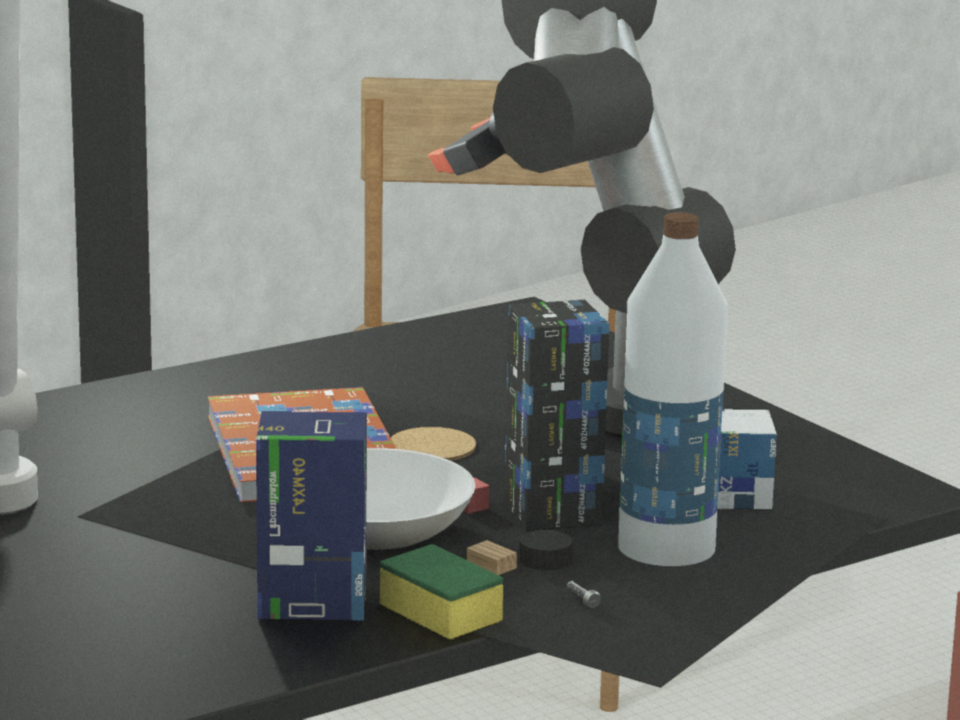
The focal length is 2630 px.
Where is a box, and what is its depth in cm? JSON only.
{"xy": [311, 515], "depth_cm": 219.7}
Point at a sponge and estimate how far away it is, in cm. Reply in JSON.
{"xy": [441, 591], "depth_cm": 219.0}
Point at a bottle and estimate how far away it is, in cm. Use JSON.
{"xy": [673, 404], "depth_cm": 230.0}
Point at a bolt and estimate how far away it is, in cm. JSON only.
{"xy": [586, 595], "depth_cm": 225.6}
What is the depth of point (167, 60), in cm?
499.8
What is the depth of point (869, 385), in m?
5.256
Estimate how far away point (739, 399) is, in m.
2.768
